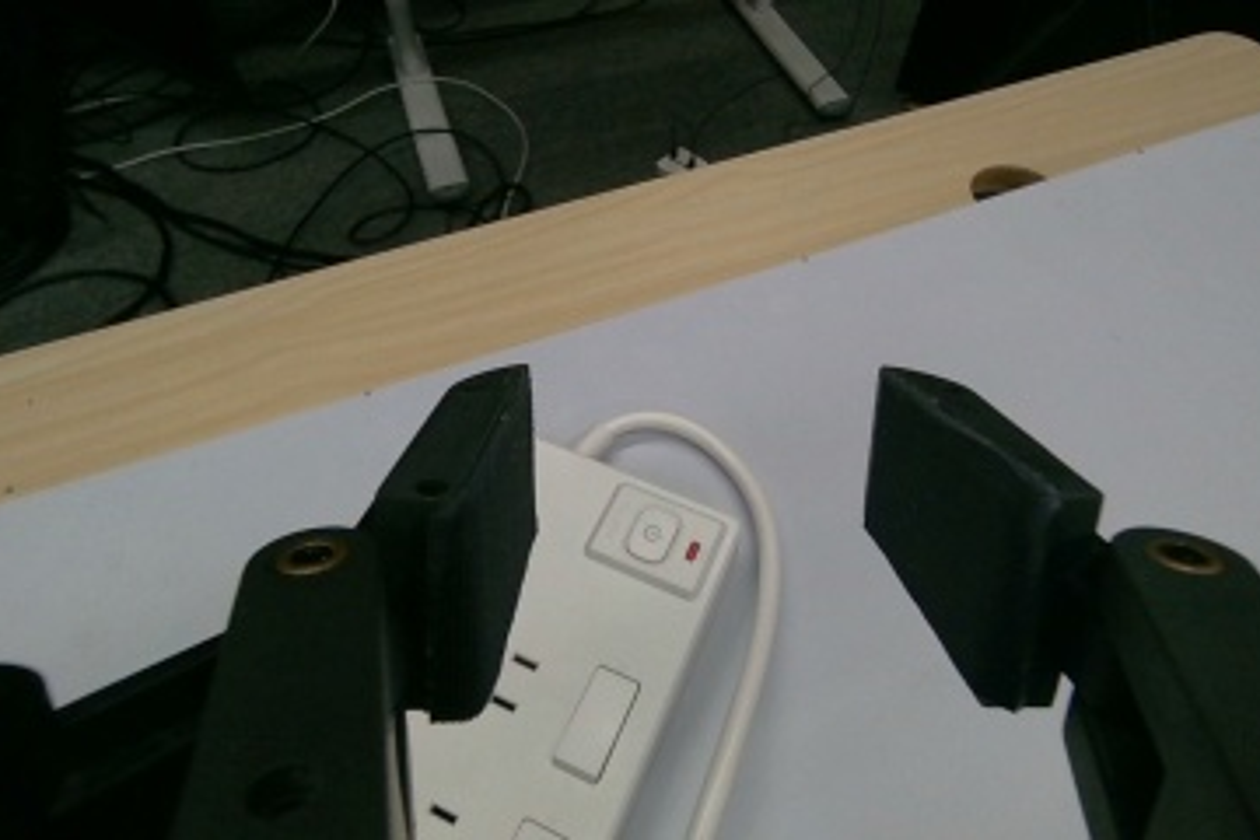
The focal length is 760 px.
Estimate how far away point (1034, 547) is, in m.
0.075
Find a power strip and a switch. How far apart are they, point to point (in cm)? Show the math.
Power strip: pixel (526, 775), depth ~ 20.4 cm
Switch: pixel (589, 736), depth ~ 20.8 cm
Difference in the image plane ~ 1.9 cm
Depth difference = 20.8 - 20.4 = 0.4 cm
Total distance = sqrt(difference in the image plane**2 + depth difference**2) = sqrt(1.9**2 + 0.4**2) = 1.9 cm
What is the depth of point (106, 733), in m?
0.064
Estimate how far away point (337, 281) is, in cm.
36.6
